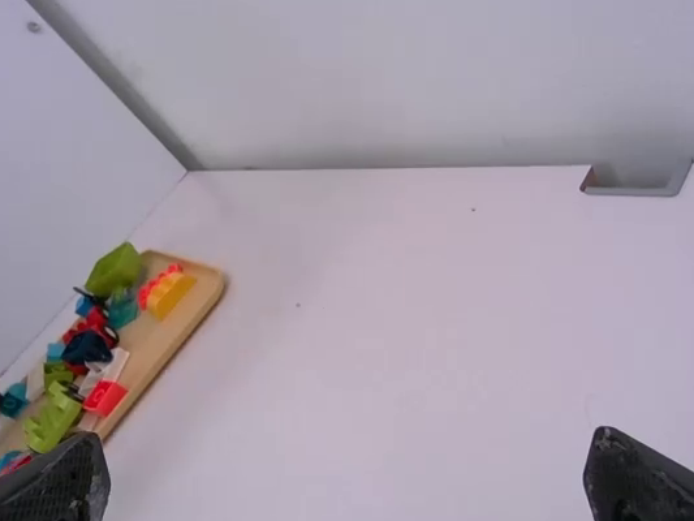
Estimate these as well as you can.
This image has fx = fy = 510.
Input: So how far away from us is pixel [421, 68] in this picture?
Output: 17.3 in.
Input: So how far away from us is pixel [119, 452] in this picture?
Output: 18.1 in.
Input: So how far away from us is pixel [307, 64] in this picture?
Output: 20.7 in.
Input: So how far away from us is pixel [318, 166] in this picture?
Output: 26.4 in.
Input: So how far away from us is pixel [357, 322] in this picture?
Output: 16.0 in.
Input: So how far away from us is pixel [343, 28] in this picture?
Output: 18.0 in.
